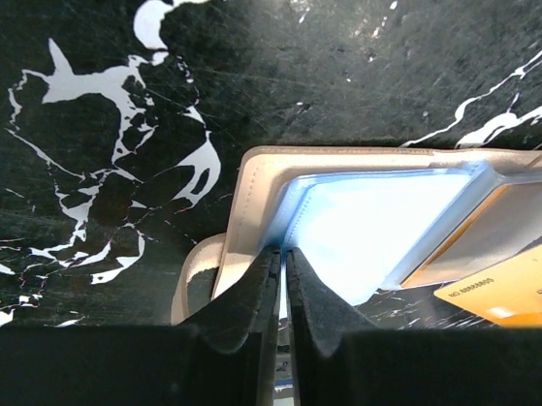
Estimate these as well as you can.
Measured from the camera, the spot at pixel (207,123) is 3.9 in away.
The spot at pixel (167,251) sits deeper in the scene than the spot at pixel (155,75), by 2.3 in.
Looking at the spot at pixel (186,405) and the spot at pixel (183,31), the camera sits closer to the spot at pixel (186,405).
The estimated distance from the spot at pixel (180,146) to the spot at pixel (183,31) is 1.2 in.
Looking through the camera, the spot at pixel (343,322) is about 3.2 in away.
In camera coordinates, the spot at pixel (180,146) has a depth of 4.1 in.
Taking depth into account, the spot at pixel (343,322) and the spot at pixel (207,123) are 2.1 in apart.
The vector from the spot at pixel (155,75) to the spot at pixel (186,405) has a length of 2.7 in.
